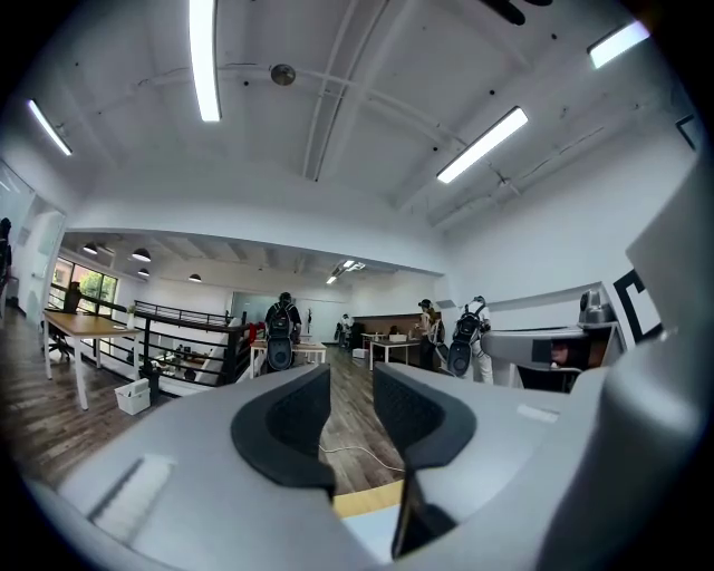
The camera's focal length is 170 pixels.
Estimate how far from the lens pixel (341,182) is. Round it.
It's roughly 278 cm from the lens.
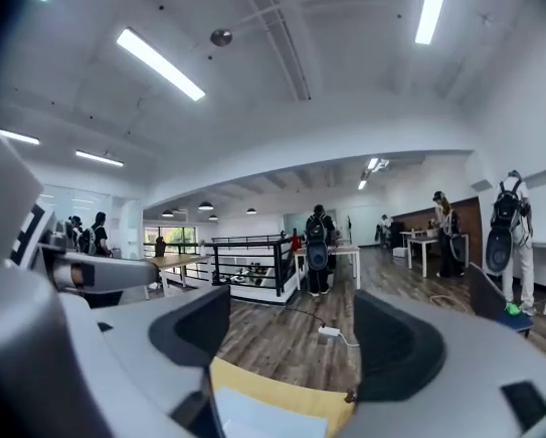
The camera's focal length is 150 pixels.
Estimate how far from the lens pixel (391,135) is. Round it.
It's roughly 173 cm from the lens.
